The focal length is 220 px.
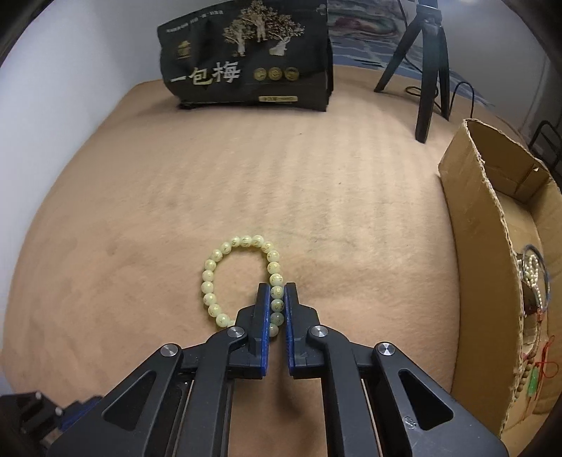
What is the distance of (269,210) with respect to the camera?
15.2 centimetres

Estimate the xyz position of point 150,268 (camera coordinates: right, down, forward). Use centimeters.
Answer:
(-9.3, 2.5, 13.8)

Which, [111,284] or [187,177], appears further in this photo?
[187,177]

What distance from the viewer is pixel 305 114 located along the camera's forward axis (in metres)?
0.216

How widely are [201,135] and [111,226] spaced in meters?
0.138

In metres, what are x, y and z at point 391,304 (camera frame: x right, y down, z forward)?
(0.067, 0.041, 0.110)

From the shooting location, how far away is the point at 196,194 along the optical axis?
16.8 centimetres

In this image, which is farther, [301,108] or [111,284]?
[301,108]

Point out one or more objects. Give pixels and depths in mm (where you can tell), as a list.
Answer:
- cardboard box (481, 225)
- black printed bag (246, 56): 189 mm
- pale yellow-green bead bracelet (225, 271)
- black tripod (427, 63)

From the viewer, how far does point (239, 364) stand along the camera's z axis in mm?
65

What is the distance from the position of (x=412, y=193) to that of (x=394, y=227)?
0.137 feet

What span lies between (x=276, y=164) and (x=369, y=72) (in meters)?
0.324

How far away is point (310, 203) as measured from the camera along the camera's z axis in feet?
0.497

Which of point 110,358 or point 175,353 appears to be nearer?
point 175,353

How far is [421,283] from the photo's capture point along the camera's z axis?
4.43 inches

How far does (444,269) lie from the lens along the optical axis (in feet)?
0.373

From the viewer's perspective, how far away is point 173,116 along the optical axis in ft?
0.843

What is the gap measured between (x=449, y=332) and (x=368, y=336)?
5.8cm
